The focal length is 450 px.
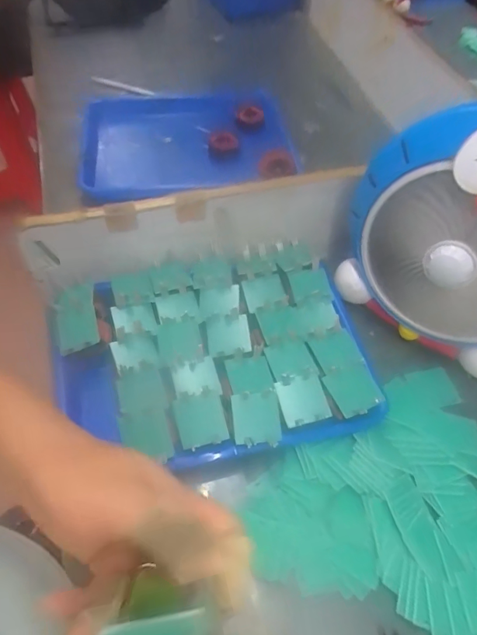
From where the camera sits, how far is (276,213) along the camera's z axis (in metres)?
0.555

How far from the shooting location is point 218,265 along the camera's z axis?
1.772 ft

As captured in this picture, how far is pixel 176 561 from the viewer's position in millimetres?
202

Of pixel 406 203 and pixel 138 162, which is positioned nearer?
pixel 406 203

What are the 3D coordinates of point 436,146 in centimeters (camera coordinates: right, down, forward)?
(17.7, -15.2, 43.2)

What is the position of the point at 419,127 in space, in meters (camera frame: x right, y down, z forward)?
(0.160, -0.167, 0.429)

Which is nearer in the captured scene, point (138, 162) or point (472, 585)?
point (472, 585)

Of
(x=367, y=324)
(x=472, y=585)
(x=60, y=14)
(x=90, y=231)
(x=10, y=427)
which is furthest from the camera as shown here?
(x=60, y=14)

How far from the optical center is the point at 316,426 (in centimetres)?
44.7

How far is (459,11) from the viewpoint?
51.29 inches

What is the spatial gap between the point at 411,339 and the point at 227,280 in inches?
8.95

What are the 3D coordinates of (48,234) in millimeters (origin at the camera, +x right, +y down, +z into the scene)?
(-207, -89, 491)

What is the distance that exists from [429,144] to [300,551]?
1.267ft

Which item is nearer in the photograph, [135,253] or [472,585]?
[472,585]

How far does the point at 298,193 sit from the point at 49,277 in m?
0.306

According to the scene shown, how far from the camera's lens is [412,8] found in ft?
4.079

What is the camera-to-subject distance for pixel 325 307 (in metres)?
0.519

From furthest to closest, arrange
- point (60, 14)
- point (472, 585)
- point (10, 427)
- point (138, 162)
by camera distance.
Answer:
point (60, 14)
point (138, 162)
point (472, 585)
point (10, 427)

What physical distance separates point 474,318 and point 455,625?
31.0 centimetres

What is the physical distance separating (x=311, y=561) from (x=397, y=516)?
8.8 cm

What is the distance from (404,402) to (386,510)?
5.29 inches

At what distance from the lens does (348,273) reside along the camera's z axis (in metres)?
0.548

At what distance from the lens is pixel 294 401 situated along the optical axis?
44.5cm
